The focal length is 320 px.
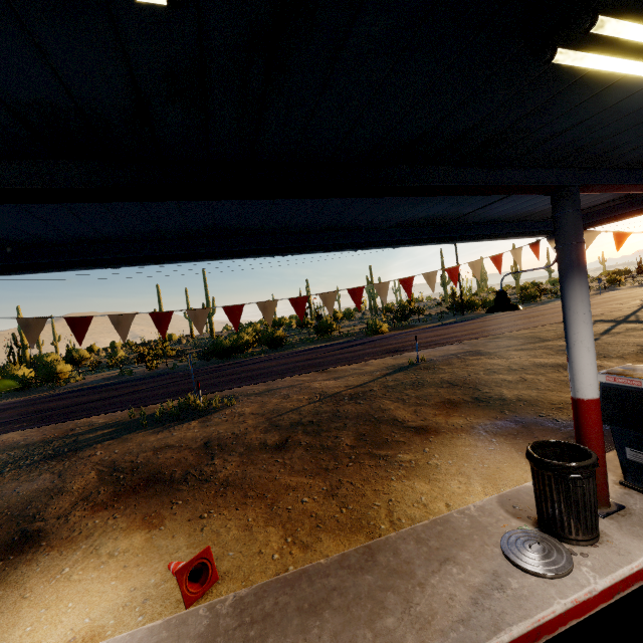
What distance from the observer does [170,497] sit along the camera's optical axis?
5.62 meters

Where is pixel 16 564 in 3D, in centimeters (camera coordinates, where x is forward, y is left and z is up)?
(444, 421, -335)

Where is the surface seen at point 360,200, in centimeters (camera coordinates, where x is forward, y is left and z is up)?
(393, -47, 148)

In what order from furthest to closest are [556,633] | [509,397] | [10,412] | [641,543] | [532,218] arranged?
1. [10,412]
2. [509,397]
3. [532,218]
4. [641,543]
5. [556,633]

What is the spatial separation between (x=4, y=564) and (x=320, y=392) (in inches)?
302

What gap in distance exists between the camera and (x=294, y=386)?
11844mm

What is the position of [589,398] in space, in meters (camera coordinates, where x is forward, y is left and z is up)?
(3.83, -3.19, -0.92)

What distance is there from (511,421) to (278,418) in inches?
222

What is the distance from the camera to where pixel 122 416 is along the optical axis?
11.0m

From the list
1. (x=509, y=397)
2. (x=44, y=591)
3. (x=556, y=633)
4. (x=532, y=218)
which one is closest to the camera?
(x=556, y=633)

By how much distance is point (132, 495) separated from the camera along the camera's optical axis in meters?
5.84

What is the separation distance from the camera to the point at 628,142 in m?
3.20

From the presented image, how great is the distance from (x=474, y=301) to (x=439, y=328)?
496 inches

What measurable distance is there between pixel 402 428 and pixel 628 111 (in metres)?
6.26

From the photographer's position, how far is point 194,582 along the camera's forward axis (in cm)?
376

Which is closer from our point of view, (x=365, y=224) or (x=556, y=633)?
(x=556, y=633)

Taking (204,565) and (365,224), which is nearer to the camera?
(204,565)

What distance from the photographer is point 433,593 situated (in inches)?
122

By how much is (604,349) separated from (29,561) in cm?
1594

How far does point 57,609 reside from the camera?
366cm

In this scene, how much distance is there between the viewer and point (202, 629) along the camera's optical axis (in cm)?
303

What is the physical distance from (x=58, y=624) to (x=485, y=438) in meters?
6.89

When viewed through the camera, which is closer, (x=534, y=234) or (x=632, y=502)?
(x=632, y=502)
